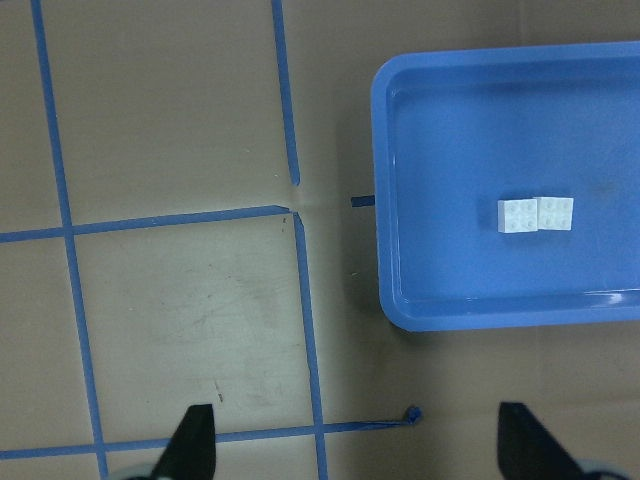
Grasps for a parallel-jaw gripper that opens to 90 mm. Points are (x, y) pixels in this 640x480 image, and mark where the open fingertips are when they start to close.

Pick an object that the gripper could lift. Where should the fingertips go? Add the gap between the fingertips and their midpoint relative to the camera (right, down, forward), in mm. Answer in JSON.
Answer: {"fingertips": [[530, 187], [531, 239]], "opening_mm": 53, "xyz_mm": [210, -26, 470]}

